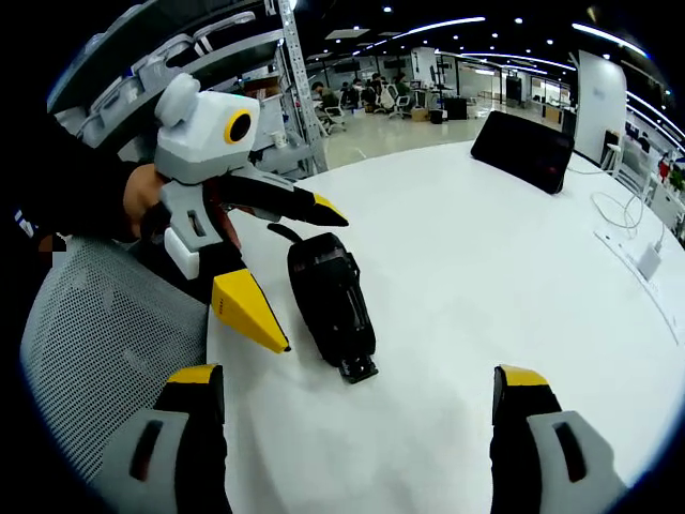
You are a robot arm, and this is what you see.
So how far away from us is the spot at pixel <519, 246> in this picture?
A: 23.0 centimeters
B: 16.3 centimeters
A
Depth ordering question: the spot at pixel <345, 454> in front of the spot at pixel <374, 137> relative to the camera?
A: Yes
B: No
A
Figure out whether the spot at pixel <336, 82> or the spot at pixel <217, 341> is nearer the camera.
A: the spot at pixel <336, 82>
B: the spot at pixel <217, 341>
B
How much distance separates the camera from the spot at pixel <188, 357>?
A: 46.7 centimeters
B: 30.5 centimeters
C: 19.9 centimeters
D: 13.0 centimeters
C
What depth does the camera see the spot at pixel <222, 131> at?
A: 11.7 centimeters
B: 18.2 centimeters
A
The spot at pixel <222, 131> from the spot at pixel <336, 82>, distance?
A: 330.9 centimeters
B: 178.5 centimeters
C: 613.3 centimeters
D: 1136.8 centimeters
C
